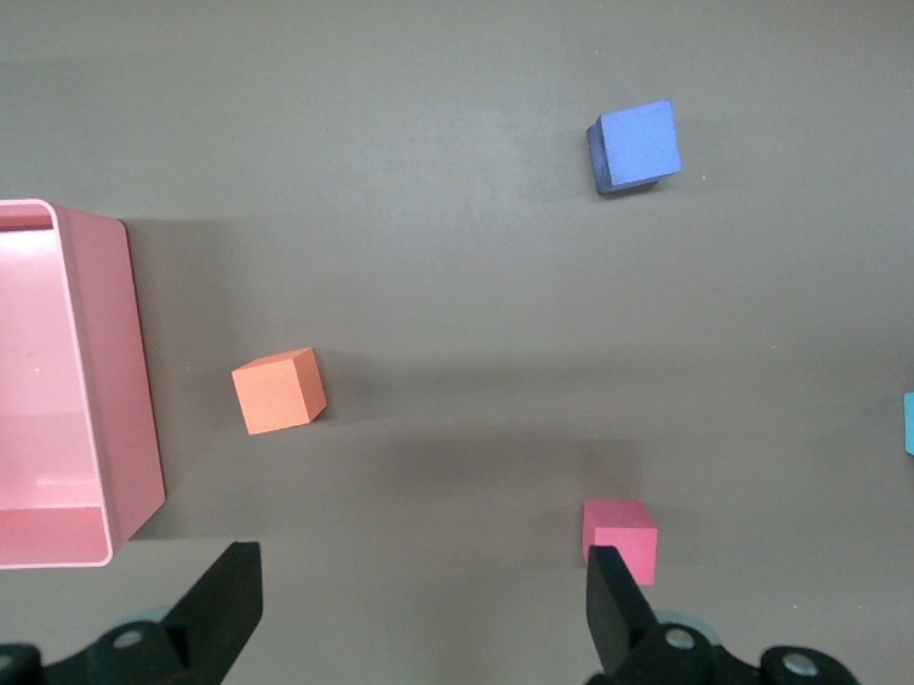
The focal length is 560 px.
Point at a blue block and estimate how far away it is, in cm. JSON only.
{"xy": [633, 141], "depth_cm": 45.6}
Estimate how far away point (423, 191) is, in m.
0.527
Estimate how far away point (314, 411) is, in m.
0.528
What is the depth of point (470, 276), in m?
0.539
